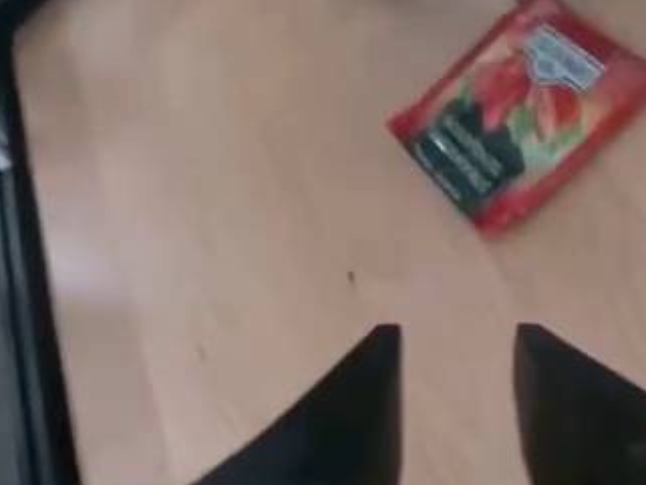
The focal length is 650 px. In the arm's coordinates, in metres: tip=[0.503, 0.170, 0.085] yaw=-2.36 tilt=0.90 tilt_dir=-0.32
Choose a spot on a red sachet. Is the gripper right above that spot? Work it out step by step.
Red sachet: at (546, 87)
Going straight down, the gripper lands at: (599, 427)
Gap right in the image ≈ -0.003 m
Gap up in the image ≈ 0.112 m
Image right, in the arm's axes = (cos(yaw), sin(yaw)) = (cos(-2.36), sin(-2.36)) = (-0.710, -0.704)
Image up, in the arm's axes = (-sin(yaw), cos(yaw)) = (0.704, -0.710)
Move = gap right × image right + gap up × image up = -0.003 × (-0.710, -0.704) + 0.112 × (0.704, -0.710) = (0.081, -0.077) m
New position = tip + move = (0.503, 0.170) + (0.081, -0.077) = (0.584, 0.093) m
Length of the move = √(0.081² + (-0.077)²) = 0.112 m
Lined up (within 0.02 m)? 0.112 ≥ 0.02, so no
